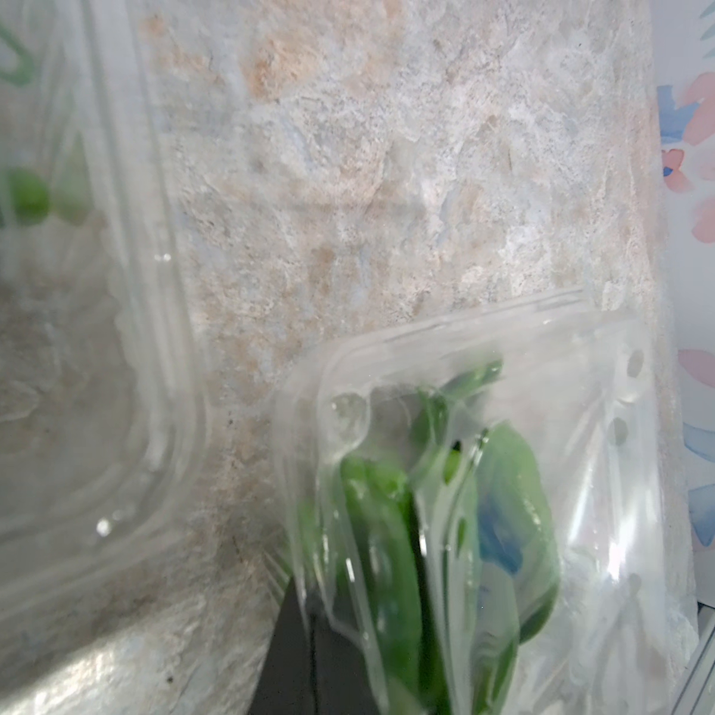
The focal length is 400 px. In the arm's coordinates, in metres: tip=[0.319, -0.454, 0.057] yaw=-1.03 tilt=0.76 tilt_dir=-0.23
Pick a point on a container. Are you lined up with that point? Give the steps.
Container: at (25, 378)
Where the gripper would land if it went straight down: (250, 543)
Gap right in the picture ~ -0.058 m
Gap up in the picture ~ 0.048 m
Picture right, in the arm's axes = (cos(yaw), sin(yaw)) = (cos(-1.03), sin(-1.03)) = (0.515, -0.857)
Picture up, in the arm's axes = (-sin(yaw), cos(yaw)) = (0.857, 0.515)
Move = gap right * picture right + gap up * picture up = -0.058 * (0.515, -0.857) + 0.048 * (0.857, 0.515) = (0.011, 0.074) m
Goal = tip + move = (0.319, -0.454) + (0.011, 0.074) = (0.330, -0.380) m
Length of the move = sqrt(0.011**2 + 0.074**2) = 0.075 m
Lined up (within 0.02 m)? 0.075 >= 0.02, so no
